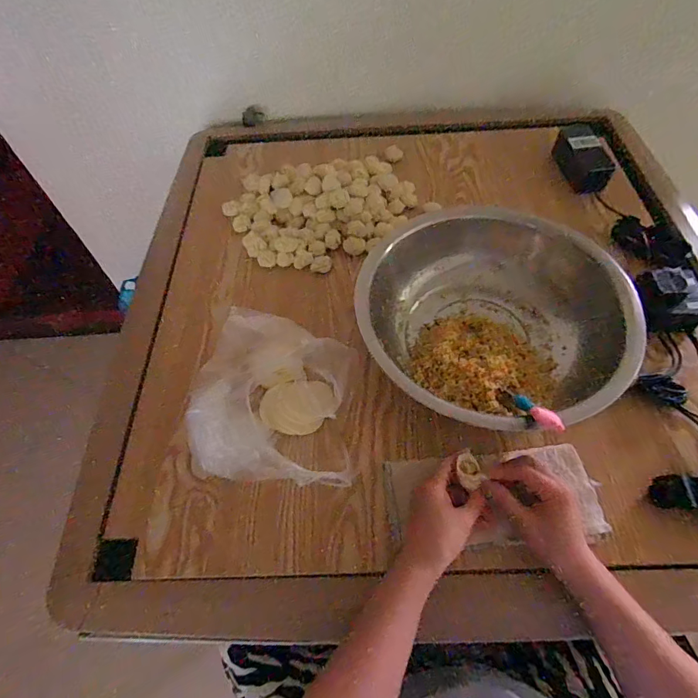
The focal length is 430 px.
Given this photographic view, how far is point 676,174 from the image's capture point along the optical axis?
1.36 meters

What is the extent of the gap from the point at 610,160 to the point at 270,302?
25.56 inches

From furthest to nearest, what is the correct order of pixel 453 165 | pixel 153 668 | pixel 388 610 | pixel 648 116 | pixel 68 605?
pixel 648 116 > pixel 453 165 > pixel 153 668 > pixel 68 605 > pixel 388 610

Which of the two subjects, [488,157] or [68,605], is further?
[488,157]

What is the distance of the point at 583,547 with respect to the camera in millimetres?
415

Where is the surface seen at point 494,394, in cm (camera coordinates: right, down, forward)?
(17.1, 5.3, 50.0)

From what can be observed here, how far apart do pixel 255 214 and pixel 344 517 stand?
0.52 meters

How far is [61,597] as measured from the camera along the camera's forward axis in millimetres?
449

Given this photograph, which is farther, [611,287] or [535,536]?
[611,287]

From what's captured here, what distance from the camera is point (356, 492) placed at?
49.5 cm

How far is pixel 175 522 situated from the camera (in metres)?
0.49

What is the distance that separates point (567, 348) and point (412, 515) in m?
0.31

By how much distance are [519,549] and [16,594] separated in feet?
1.62

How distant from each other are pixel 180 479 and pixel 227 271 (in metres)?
0.34

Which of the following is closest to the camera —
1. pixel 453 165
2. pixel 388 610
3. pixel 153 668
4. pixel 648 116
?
pixel 388 610

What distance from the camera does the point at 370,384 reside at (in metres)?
0.56

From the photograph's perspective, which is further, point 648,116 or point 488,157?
point 648,116

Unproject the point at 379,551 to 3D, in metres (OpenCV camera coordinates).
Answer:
(0.032, 0.215, 0.453)

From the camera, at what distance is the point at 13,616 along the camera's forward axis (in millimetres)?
397

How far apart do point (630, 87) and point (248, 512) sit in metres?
1.61

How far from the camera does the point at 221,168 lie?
0.87m

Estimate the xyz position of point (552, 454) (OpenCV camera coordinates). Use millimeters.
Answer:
(237, 124, 498)

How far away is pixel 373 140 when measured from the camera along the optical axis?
871mm
